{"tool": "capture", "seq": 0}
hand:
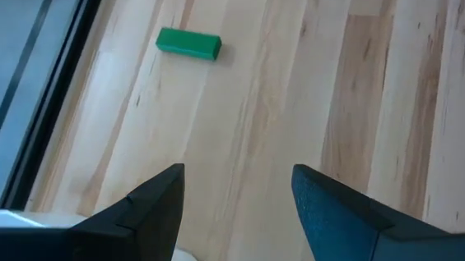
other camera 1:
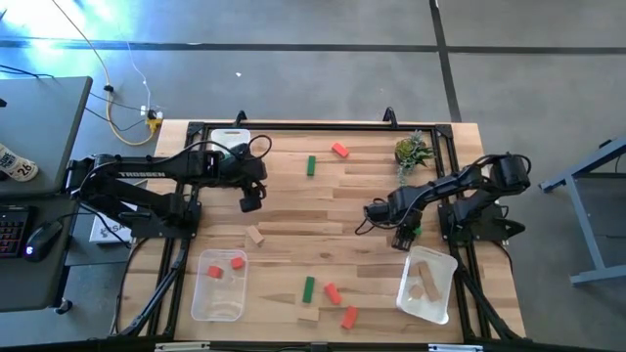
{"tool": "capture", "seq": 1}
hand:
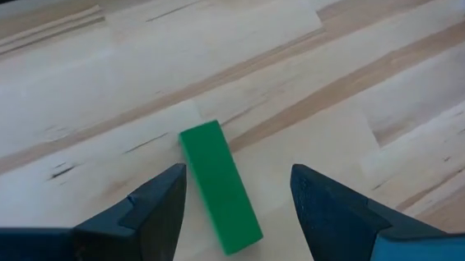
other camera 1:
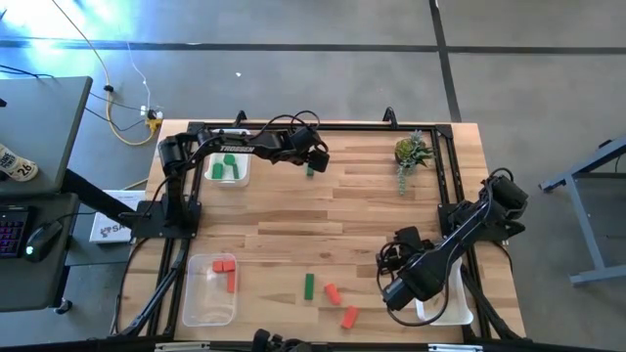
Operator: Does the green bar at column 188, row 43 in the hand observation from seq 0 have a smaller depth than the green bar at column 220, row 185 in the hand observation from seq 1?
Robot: no
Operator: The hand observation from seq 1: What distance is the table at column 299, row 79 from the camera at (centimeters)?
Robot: approx. 19.0 centimetres
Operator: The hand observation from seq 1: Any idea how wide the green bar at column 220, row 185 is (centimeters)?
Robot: approx. 2.5 centimetres
